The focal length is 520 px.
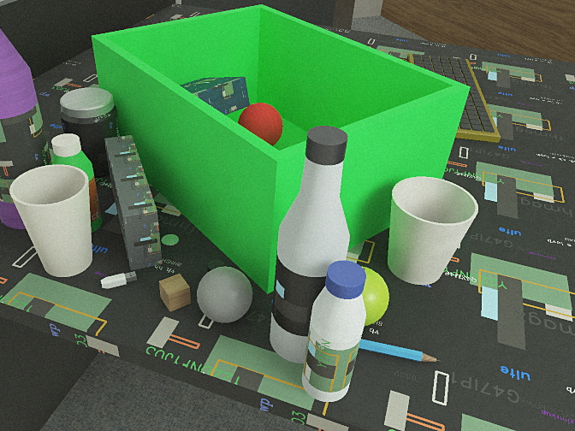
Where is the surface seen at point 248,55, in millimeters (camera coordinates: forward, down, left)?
(880, -273, 66)

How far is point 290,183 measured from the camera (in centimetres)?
49.6

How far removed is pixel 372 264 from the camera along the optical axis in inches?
24.49

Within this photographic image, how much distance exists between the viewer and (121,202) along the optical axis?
0.552m

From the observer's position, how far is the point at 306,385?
1.547ft

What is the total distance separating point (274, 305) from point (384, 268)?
18.6cm

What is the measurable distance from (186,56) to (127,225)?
0.365 meters

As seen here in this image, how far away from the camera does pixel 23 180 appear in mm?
531

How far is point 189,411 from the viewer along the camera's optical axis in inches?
53.84

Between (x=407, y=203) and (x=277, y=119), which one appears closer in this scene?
(x=407, y=203)

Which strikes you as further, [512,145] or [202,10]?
[202,10]

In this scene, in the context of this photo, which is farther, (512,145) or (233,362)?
(512,145)

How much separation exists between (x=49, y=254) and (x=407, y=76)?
485 mm

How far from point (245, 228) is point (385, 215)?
0.648 ft

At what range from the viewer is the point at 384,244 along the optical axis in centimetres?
65.4

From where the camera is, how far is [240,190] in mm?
536

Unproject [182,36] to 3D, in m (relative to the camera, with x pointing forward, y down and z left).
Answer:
(0.777, -0.272, 0.159)

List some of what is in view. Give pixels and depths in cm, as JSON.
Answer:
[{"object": "ball", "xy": [224, 294], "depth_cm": 49.7}, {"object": "pencil", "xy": [395, 351], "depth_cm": 51.1}, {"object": "bottle", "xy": [309, 242], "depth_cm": 41.4}, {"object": "plug", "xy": [118, 280], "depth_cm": 55.4}]
